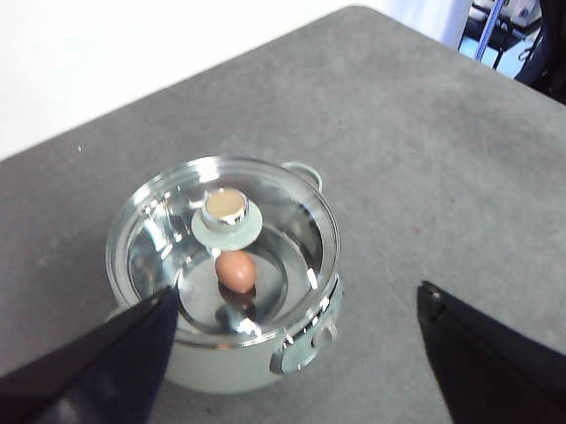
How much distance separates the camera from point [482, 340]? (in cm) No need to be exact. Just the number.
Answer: 9
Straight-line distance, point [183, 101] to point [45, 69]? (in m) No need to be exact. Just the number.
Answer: 0.23
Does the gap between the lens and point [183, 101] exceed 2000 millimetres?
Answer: no
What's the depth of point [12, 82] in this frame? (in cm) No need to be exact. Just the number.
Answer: 70
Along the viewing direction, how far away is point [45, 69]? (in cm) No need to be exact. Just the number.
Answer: 72
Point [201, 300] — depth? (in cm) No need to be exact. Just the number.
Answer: 58
